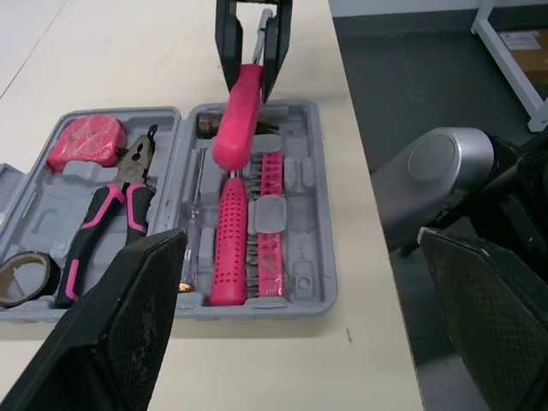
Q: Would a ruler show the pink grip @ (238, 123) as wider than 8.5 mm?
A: yes
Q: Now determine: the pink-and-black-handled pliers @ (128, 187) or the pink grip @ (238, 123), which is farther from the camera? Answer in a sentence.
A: The pink-and-black-handled pliers is the farther one.
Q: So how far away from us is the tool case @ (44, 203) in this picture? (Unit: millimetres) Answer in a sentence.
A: That's 267 mm.
